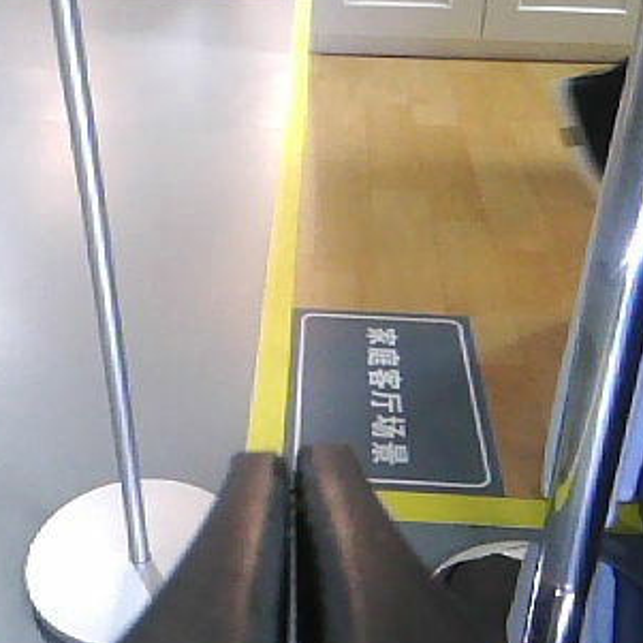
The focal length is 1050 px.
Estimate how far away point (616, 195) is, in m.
0.90
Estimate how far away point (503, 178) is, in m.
2.27
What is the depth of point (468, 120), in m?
2.54
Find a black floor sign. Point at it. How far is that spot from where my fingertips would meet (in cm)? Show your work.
Where the fingertips would meet: at (291, 518), depth: about 12.0 cm
Black floor sign: at (387, 383), depth: about 164.9 cm
Forward = object depth - fingertip depth = 164.9 - 12.0 = 152.9 cm
Right of the fingertips: about 15.5 cm
Down from the fingertips: about 17.1 cm
Straight-line distance = sqrt(forward^2 + right^2 + down^2) = sqrt(152.9^2 + 15.5^2 + 17.1^2) = 154.6 cm
